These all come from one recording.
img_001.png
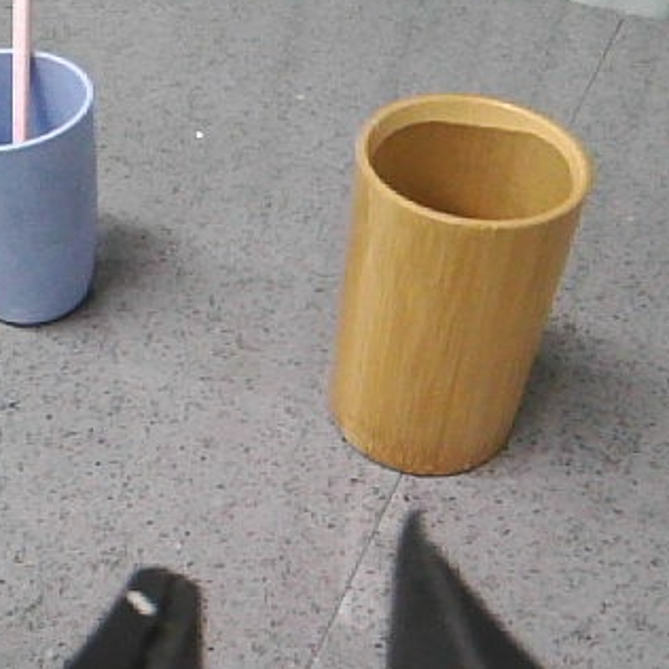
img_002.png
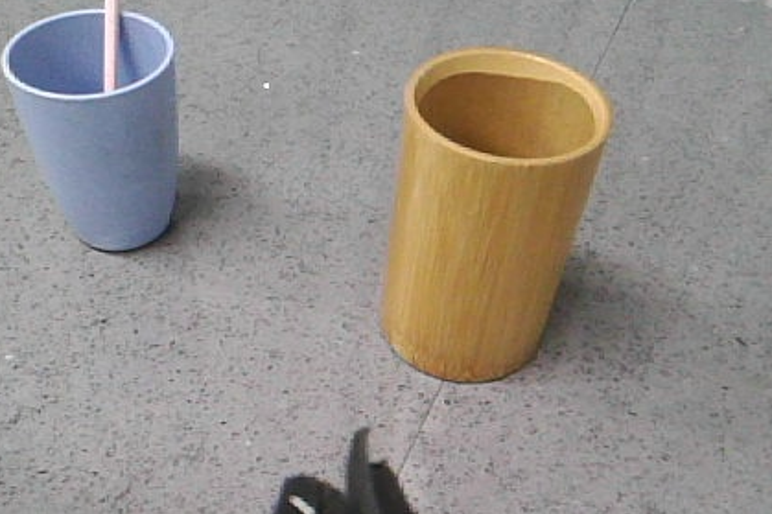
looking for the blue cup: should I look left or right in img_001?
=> left
